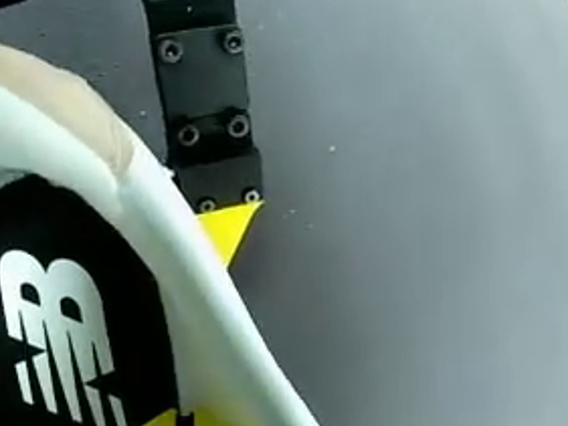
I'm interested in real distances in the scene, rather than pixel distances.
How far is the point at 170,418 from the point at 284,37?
160 millimetres

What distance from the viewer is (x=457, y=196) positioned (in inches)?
7.68

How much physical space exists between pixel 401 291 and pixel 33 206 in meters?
0.145

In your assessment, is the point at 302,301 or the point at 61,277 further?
the point at 302,301

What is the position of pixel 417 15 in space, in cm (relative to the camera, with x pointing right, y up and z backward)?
(7.8, 10.8, -21.0)

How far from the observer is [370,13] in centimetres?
20.0

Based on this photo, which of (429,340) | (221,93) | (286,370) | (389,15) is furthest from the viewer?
(389,15)

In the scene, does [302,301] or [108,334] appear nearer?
[108,334]

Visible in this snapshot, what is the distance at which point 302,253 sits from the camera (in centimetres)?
16.7

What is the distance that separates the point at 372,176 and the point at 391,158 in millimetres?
14

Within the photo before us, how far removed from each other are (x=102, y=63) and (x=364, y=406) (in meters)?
0.179

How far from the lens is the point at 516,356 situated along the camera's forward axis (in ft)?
0.639

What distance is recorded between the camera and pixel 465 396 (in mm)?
181

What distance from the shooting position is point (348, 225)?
0.175 metres

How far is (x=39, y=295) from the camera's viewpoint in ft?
0.325

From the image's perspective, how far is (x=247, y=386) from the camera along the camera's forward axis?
0.298ft

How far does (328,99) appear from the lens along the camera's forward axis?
18.2 centimetres

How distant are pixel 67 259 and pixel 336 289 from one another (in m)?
0.104

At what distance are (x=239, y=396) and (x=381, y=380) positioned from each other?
0.096 metres

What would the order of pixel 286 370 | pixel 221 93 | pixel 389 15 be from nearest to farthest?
pixel 221 93 < pixel 286 370 < pixel 389 15

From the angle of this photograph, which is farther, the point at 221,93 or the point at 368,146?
the point at 368,146

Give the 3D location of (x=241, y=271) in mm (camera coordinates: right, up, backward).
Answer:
(-16, -22, -158)

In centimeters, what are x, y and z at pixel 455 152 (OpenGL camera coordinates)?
(8.6, 3.1, -19.9)
